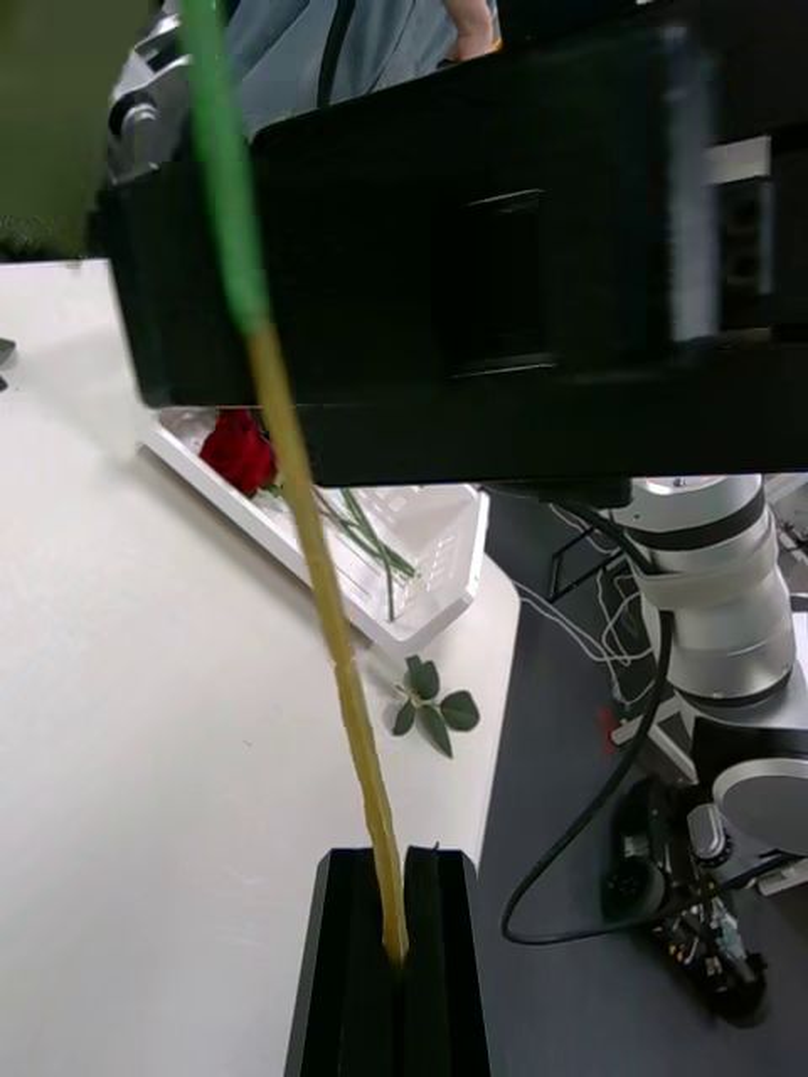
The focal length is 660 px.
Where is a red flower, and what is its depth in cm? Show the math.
Pixel: (236, 446)
Opposite edges: (216, 427), (273, 477)
Apparent size = sqrt((273 - 216)**2 + (477 - 427)**2) = 76 px
Physical size ~ 7.4 cm
Distance = focal length * physical size / apparent size = 660 * 7.4 / 76 = 64.3 cm
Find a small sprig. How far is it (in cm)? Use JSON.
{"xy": [421, 685], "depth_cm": 70.2}
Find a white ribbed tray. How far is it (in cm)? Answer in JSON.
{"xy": [445, 535], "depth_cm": 84.0}
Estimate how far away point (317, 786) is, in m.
0.533
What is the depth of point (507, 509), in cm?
364.3
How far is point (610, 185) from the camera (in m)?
0.080
